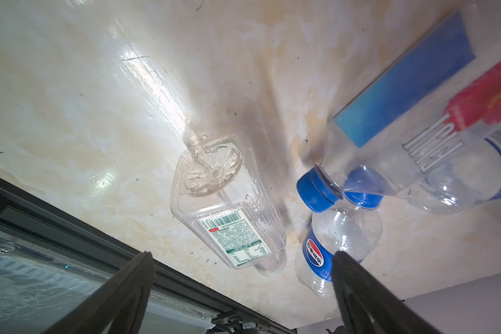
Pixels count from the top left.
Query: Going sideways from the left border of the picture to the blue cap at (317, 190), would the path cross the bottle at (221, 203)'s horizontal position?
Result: yes
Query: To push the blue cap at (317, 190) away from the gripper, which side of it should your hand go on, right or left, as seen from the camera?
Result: left
